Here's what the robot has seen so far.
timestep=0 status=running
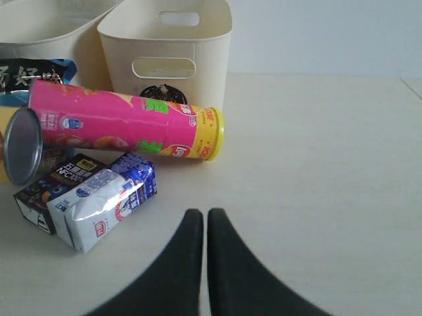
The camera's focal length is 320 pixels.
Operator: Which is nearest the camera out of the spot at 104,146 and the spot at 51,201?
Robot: The spot at 51,201
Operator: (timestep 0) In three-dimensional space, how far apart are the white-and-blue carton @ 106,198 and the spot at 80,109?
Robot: Approx. 9.0 centimeters
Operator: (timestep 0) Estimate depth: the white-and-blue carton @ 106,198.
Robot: Approx. 30.3 centimeters
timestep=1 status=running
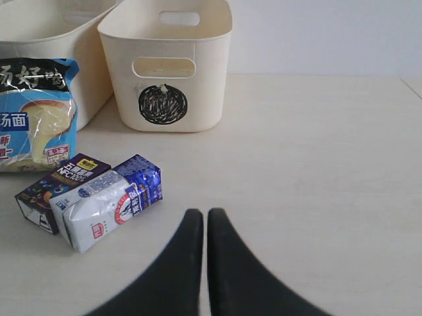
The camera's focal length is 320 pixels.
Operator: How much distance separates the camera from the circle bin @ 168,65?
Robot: Approx. 49.8 centimeters
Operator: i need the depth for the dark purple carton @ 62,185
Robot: Approx. 32.1 centimeters
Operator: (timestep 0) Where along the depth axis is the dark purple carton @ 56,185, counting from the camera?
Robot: Approx. 31.9 centimeters
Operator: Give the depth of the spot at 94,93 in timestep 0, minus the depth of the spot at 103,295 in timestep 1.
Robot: 5.1 centimeters
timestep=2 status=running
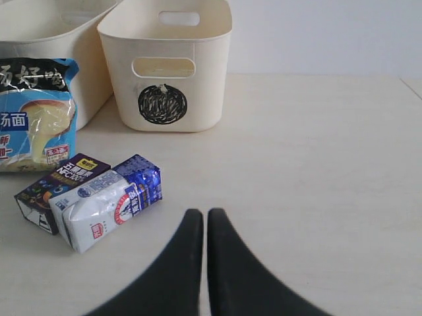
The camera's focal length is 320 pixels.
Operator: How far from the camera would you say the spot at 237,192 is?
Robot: Approx. 38.3 centimeters
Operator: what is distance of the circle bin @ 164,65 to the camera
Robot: Approx. 51.4 centimeters
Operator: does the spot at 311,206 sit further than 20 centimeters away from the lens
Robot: Yes
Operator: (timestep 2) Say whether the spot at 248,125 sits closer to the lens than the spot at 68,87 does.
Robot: No
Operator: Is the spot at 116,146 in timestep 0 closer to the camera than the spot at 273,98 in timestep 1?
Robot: Yes
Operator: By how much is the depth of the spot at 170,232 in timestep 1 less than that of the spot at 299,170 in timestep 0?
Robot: 8.2 centimeters
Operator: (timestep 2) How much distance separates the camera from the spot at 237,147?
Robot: Approx. 45.5 centimeters
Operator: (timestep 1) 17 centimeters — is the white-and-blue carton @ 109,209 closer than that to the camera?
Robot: No
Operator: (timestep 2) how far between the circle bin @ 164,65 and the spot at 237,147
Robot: Approx. 18.0 centimeters
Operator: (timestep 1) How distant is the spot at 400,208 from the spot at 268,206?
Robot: Approx. 14.7 centimeters
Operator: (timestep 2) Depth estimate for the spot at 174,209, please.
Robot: Approx. 36.0 centimeters
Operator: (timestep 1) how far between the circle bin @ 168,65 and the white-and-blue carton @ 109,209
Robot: Approx. 26.4 centimeters
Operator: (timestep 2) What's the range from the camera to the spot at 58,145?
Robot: Approx. 38.5 centimeters
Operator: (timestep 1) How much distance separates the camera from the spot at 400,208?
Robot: Approx. 36.8 centimeters
